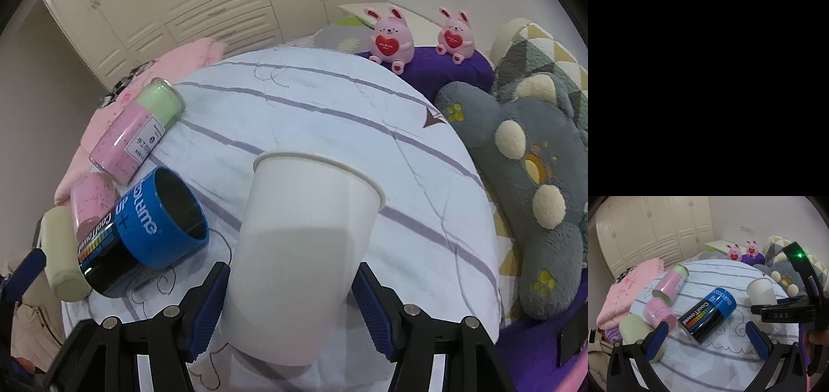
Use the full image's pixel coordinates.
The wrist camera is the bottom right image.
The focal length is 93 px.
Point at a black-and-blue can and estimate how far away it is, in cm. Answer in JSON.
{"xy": [708, 315], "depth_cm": 15.0}
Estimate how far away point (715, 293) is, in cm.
17.7
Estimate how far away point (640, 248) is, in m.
1.241
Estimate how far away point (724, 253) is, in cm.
112.7
